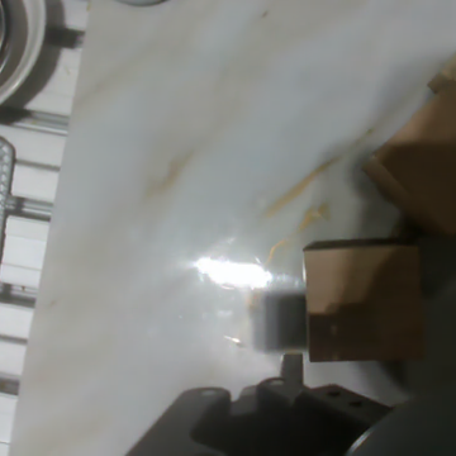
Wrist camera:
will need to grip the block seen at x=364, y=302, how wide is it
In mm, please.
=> 49 millimeters
